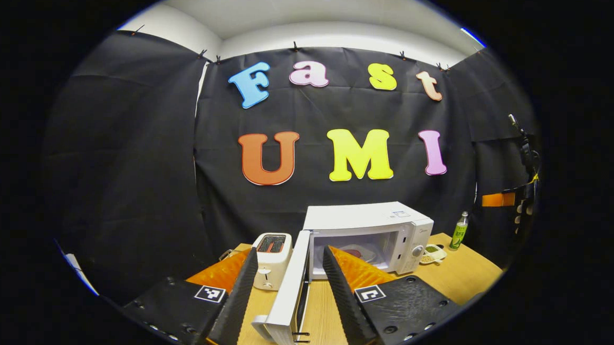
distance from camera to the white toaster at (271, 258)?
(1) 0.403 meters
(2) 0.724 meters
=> 1
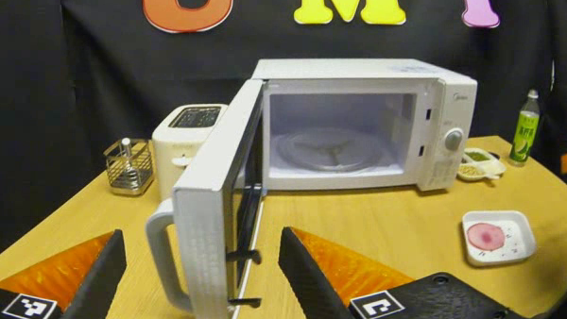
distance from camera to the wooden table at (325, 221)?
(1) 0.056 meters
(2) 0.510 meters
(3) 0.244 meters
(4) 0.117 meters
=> 2
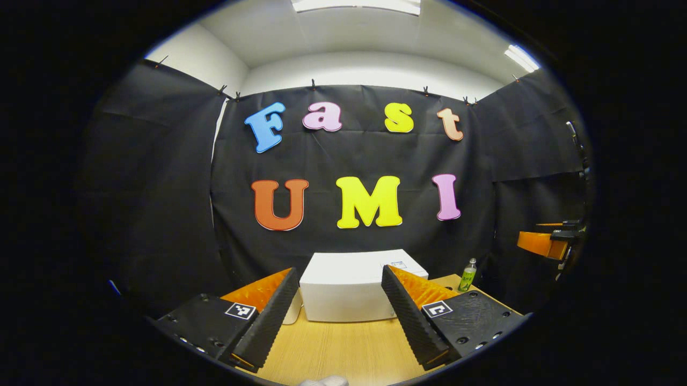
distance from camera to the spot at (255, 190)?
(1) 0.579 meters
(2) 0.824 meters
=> 2
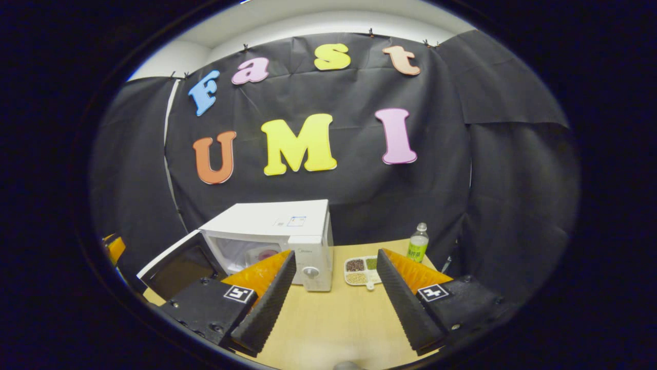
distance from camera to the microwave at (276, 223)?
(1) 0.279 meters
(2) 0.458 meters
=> 2
